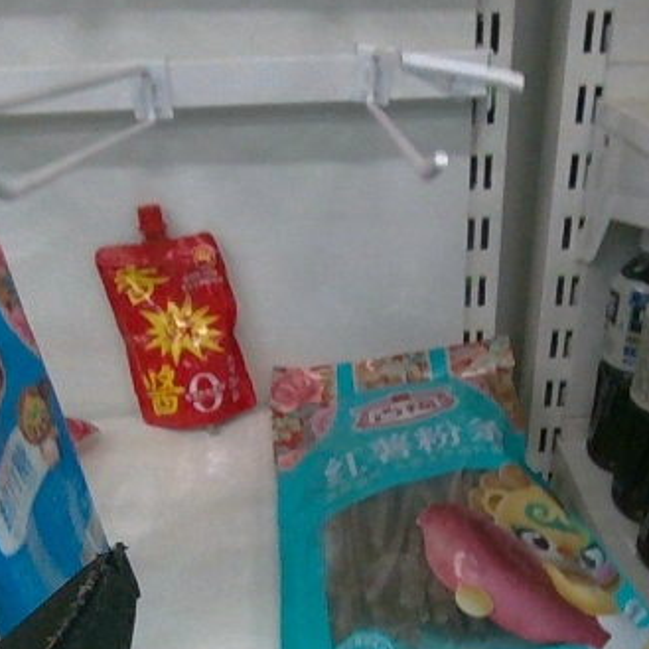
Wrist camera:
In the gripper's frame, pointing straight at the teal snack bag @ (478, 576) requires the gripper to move down.
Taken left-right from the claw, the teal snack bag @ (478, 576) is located 1.7 inches to the right.
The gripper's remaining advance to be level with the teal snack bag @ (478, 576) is 9.5 inches.
